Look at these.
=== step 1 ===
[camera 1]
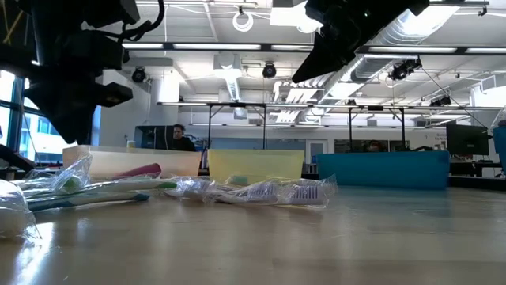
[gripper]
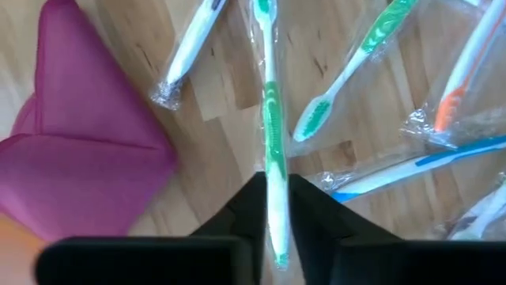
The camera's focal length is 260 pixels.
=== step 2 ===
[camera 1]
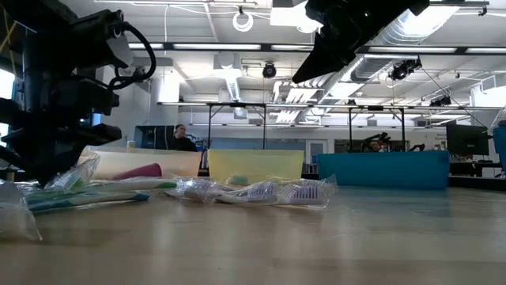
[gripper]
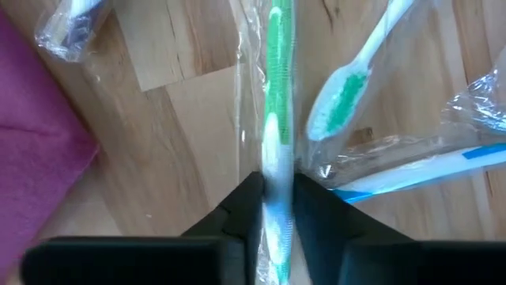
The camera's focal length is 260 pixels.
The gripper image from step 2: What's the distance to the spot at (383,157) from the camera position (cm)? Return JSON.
{"answer_cm": 10.0}
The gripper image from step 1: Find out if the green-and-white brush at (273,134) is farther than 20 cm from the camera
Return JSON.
{"answer": false}
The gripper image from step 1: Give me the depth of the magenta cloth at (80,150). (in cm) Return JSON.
{"answer_cm": 15.1}
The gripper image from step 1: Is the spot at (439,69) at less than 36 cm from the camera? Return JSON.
{"answer": true}
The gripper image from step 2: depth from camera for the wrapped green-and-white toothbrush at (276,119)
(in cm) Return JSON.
{"answer_cm": 9.0}
